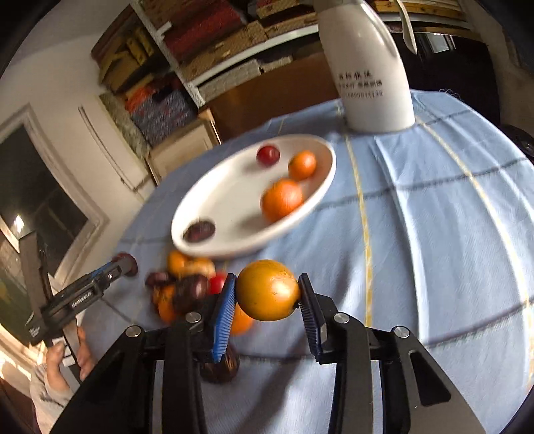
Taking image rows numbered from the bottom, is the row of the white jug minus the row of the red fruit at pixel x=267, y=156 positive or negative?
positive
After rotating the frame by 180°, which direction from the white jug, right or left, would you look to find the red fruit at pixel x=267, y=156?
right
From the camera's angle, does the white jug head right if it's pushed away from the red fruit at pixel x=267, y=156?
yes
